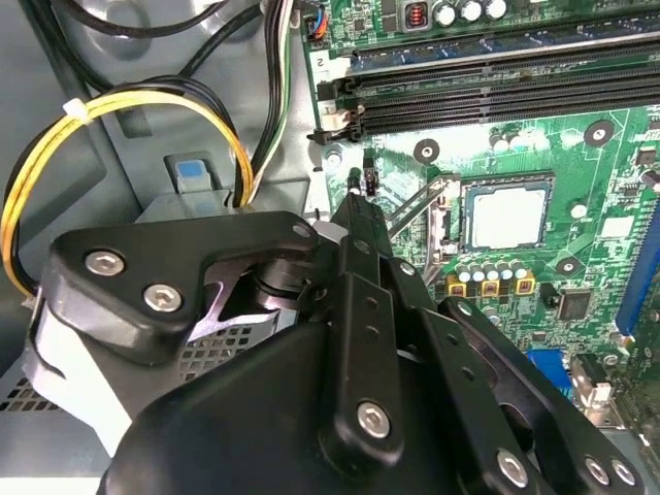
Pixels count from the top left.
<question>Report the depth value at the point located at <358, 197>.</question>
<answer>16.1 cm</answer>
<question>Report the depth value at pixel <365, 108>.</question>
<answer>17.8 cm</answer>
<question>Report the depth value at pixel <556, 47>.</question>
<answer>13.6 cm</answer>
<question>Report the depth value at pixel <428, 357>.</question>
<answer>9.0 cm</answer>
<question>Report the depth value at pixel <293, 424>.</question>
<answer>6.4 cm</answer>
